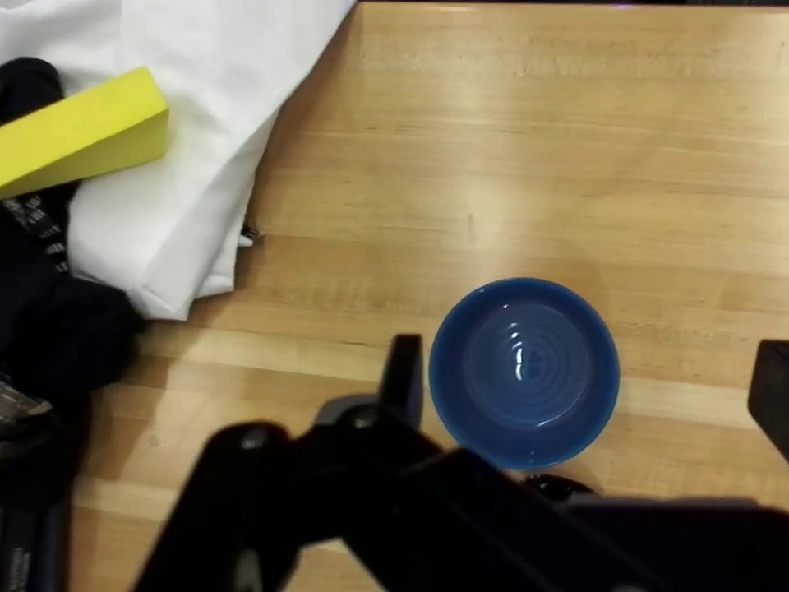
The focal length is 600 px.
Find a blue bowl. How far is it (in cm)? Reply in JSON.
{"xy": [523, 373], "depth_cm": 42.1}
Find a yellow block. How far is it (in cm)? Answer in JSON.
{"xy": [62, 136], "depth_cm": 41.7}
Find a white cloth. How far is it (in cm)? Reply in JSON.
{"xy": [177, 148], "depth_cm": 45.7}
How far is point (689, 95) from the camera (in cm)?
41.9
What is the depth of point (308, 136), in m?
0.466
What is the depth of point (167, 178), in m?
0.455
